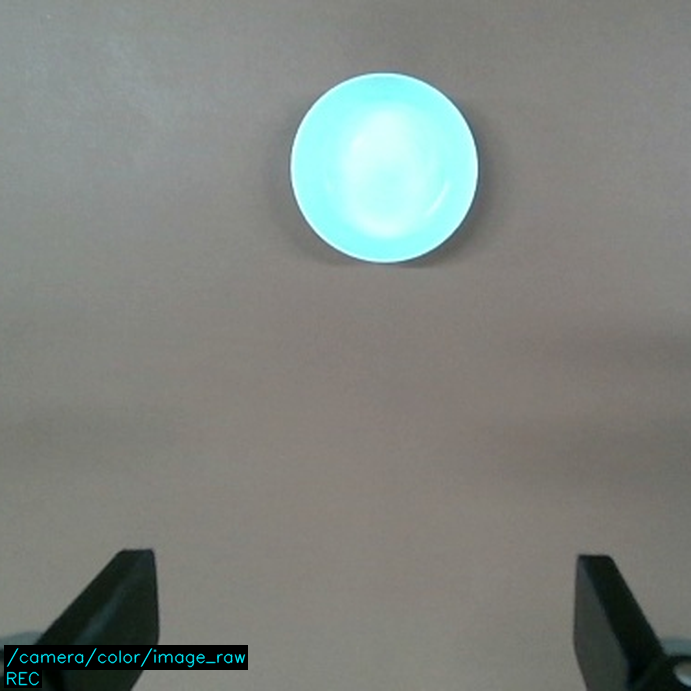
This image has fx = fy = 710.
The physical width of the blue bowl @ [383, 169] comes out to 12.4 cm.
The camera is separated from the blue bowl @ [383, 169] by 48.5 cm.
